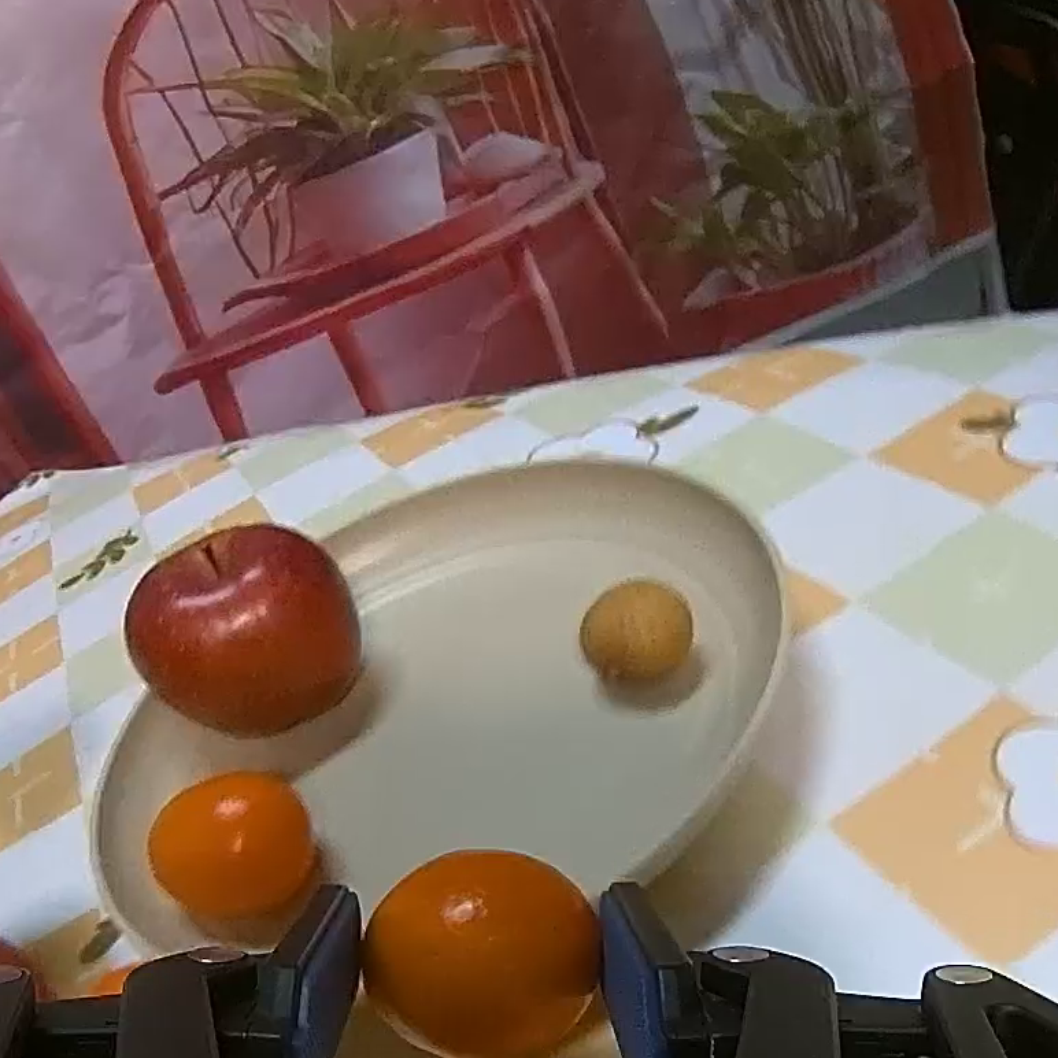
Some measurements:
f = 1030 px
From the camera's view, would pushing the tan fruit at (637, 632) on its left side make it slide toward the red apple?
no

If this image were shown on a transparent display and viewed from its front, is the tan fruit at (637, 632) to the left or right of the small orange at (233, 844)?
right

Which way, right or left, is the correct direction to pan the camera to centre the red apple?
left

If y coordinates were measured upward from the bottom edge of the photo, which of the small orange at (233, 844) or the red apple would have the larger y?
the red apple

